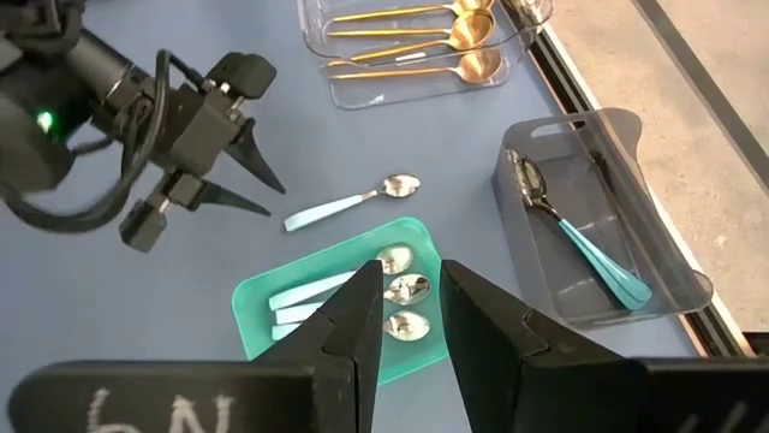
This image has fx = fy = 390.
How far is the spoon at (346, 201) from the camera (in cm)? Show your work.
True size ≈ 15.4 cm
Edge pixels: (285, 220), (418, 180)
Size in pixels = √((418 - 285)² + (220 - 180)²) = 139 px
Depth = focal length × true size / size in pixels = 390 × 15.4 / 139 = 43.2 cm
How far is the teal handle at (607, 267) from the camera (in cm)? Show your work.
True size ≈ 11.2 cm
Edge pixels: (560, 220), (644, 304)
Size in pixels = √((644 - 560)² + (304 - 220)²) = 119 px
Depth = focal length × true size / size in pixels = 390 × 11.2 / 119 = 36.7 cm
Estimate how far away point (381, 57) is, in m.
0.498
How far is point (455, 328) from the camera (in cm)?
9.1
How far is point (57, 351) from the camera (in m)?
0.394
